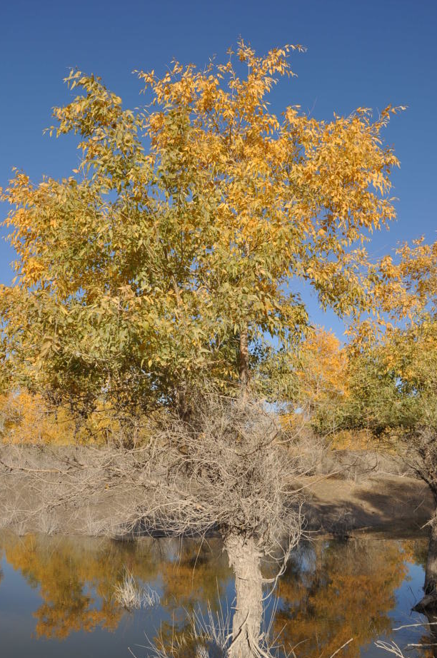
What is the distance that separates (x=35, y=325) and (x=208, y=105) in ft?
18.3

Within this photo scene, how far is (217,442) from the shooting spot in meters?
8.39

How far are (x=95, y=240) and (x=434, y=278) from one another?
11.0m

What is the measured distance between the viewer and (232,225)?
30.8 ft

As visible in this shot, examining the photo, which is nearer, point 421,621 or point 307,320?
point 307,320

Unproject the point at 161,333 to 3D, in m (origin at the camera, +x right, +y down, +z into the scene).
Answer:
(-0.81, 0.06, 7.41)

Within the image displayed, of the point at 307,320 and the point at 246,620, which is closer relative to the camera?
the point at 246,620

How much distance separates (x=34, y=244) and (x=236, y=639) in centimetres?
758

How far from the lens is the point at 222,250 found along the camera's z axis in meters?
8.41

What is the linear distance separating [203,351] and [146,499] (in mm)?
2863

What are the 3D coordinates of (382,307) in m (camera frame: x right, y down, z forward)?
(3.81, -0.51, 12.38)

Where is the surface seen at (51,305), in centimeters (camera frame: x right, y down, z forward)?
(-249, -36, 783)

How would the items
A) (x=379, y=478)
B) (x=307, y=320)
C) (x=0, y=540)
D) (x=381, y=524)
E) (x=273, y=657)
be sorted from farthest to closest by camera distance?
(x=379, y=478) → (x=381, y=524) → (x=0, y=540) → (x=307, y=320) → (x=273, y=657)

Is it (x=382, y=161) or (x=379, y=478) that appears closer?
(x=382, y=161)

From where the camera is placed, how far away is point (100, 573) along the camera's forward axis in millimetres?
19246

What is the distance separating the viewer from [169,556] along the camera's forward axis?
22260mm

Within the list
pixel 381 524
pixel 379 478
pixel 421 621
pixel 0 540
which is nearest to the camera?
pixel 421 621

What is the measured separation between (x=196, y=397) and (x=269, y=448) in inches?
58.9

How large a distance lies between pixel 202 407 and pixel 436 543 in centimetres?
1042

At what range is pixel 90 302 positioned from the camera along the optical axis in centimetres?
889

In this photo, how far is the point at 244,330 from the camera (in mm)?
9103

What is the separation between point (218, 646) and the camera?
12070 mm

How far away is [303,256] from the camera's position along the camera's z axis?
9951mm
